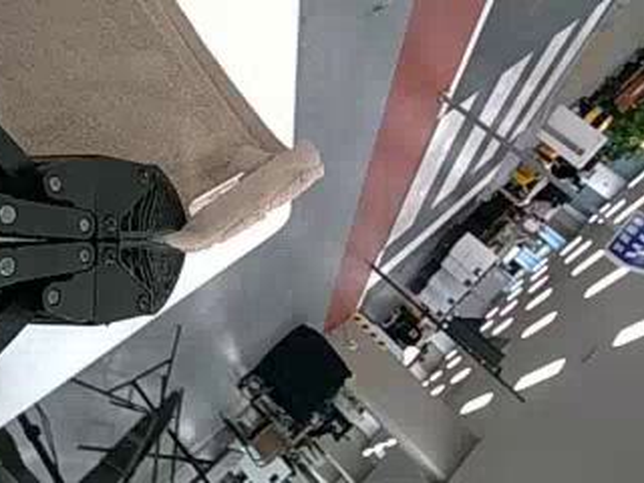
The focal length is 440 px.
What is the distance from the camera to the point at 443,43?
2678 millimetres

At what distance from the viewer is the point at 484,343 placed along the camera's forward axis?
4847mm

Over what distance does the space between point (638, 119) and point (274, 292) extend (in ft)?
30.985

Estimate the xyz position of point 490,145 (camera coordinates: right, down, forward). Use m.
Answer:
(2.249, -1.281, 5.757)

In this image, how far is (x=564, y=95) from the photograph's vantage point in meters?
6.913

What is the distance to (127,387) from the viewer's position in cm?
279.6

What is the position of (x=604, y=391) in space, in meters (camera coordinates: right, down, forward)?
(2.886, 1.531, 4.344)

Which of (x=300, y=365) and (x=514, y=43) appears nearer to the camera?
(x=514, y=43)

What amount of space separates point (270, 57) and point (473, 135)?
4.810 meters

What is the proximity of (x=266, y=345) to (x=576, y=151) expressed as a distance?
568.0 cm

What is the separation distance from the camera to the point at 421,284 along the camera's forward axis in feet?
30.074

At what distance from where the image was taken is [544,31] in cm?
400.8

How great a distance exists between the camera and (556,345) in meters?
6.460

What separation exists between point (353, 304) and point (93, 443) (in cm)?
423.4

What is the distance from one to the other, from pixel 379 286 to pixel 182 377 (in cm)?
428.2

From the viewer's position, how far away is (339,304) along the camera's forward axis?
598.2cm

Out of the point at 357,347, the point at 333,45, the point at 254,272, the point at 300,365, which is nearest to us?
the point at 333,45

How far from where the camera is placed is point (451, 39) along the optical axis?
2729 mm

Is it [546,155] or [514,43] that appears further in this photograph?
[546,155]

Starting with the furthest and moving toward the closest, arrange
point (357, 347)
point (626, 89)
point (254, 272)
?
point (626, 89) → point (357, 347) → point (254, 272)

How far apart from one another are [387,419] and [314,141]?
4798 mm

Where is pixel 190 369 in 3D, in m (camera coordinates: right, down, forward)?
(-1.032, 1.003, 3.441)

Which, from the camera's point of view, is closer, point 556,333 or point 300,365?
point 300,365
